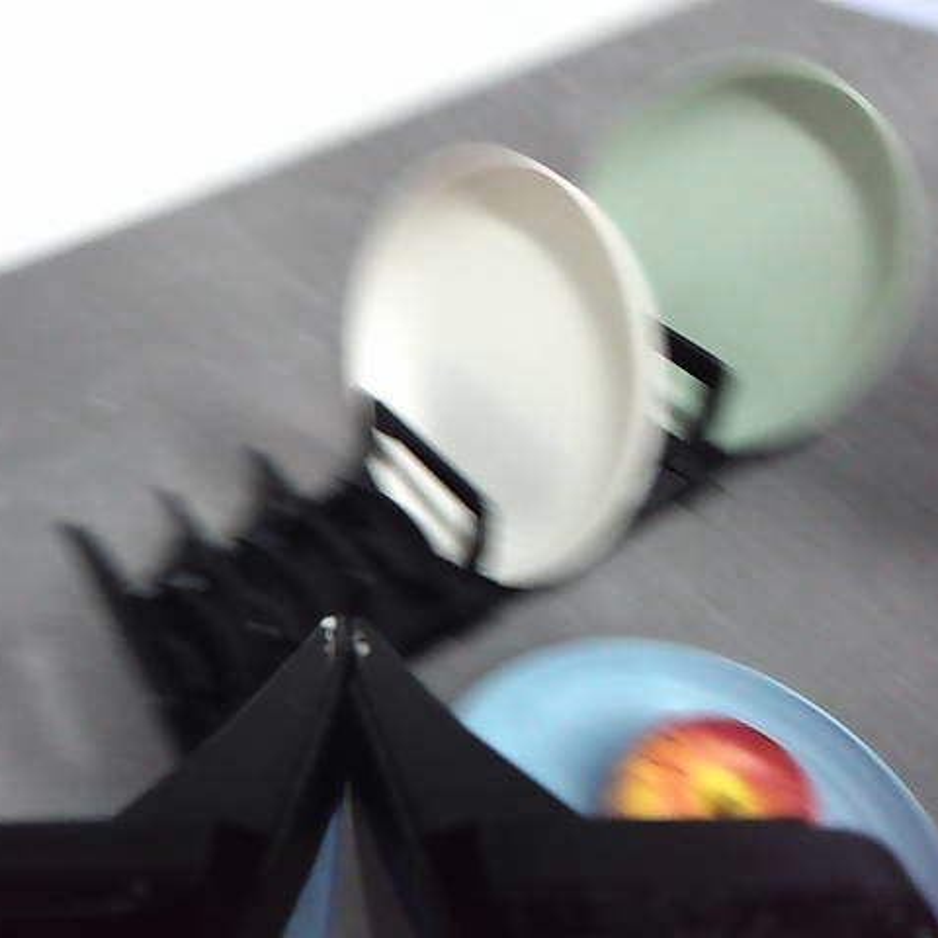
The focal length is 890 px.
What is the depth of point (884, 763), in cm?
36.3
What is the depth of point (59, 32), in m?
0.680
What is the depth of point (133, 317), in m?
0.686
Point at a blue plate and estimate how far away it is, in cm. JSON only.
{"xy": [557, 712], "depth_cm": 40.0}
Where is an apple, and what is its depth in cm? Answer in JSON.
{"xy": [696, 767], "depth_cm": 33.6}
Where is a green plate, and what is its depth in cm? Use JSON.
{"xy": [757, 184], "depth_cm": 48.0}
